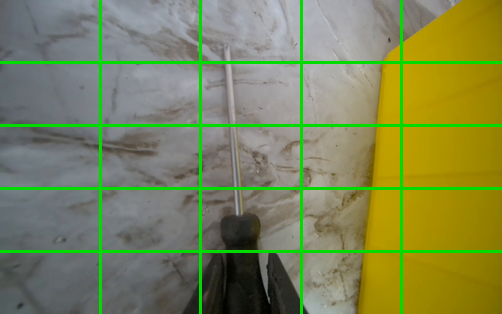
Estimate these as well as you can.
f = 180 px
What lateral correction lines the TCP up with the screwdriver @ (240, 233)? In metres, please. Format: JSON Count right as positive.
{"right_m": -0.003}
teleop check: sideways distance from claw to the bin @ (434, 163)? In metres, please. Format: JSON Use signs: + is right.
{"right_m": 0.104}
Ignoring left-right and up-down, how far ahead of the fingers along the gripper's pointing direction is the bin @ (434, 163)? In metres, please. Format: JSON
{"estimate_m": 0.023}
